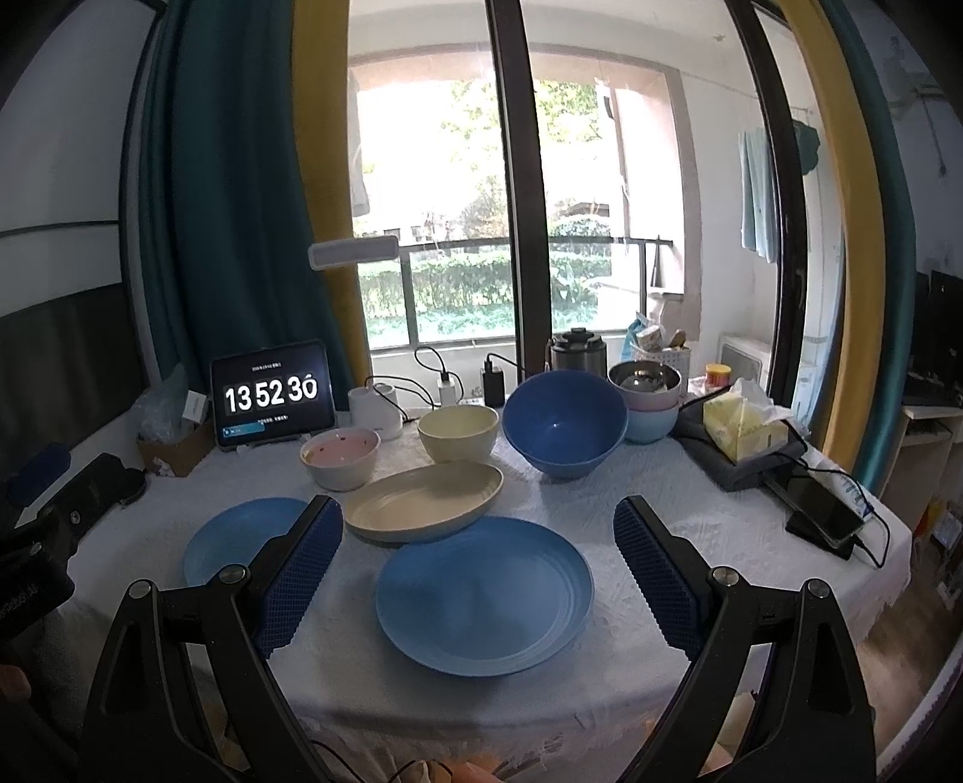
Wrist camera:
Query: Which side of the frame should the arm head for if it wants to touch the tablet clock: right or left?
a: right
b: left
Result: b
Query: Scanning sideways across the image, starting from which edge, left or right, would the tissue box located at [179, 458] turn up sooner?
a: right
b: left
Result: b
